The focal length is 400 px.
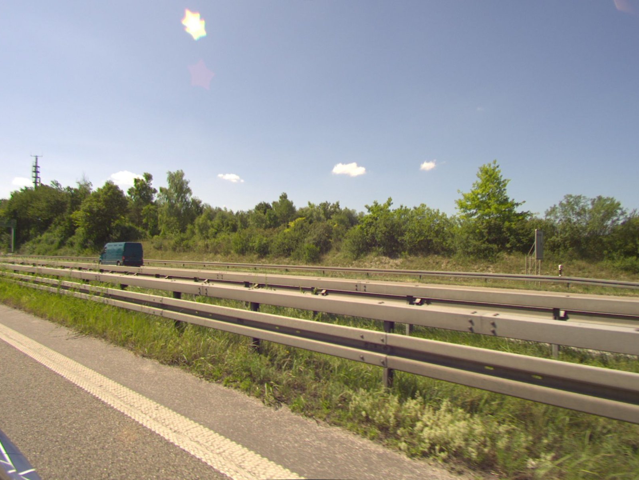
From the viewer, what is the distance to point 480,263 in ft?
98.5

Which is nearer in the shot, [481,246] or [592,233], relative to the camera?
[592,233]

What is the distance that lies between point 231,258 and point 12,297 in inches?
1545

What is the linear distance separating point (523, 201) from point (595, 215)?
6384 millimetres

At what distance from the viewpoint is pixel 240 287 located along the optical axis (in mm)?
9370

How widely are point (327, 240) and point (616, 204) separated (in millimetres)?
24812

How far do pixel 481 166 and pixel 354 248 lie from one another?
12.9m

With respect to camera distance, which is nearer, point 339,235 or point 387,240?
point 387,240

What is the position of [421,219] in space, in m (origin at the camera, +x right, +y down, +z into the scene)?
(8.83, -1.69, 34.54)

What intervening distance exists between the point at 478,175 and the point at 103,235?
62.6 metres

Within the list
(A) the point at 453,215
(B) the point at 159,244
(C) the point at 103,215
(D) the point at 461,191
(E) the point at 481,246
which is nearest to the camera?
(E) the point at 481,246

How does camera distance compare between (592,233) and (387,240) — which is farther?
(387,240)

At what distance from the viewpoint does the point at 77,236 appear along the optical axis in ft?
235

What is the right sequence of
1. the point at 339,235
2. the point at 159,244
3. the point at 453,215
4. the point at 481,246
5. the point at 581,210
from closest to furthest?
the point at 581,210, the point at 481,246, the point at 453,215, the point at 339,235, the point at 159,244

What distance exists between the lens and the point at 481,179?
33.1m

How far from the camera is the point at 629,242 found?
25.2 meters

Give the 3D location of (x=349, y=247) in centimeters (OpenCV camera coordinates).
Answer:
(287, 69, 3791)

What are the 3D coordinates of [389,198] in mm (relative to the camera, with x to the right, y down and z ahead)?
(6866, -3938, 39095)

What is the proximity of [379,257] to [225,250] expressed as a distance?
911 inches

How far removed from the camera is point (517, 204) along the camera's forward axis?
3162 centimetres

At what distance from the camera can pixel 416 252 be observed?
34683mm

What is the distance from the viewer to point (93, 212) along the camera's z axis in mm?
67926

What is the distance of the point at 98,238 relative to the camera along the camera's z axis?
236 feet
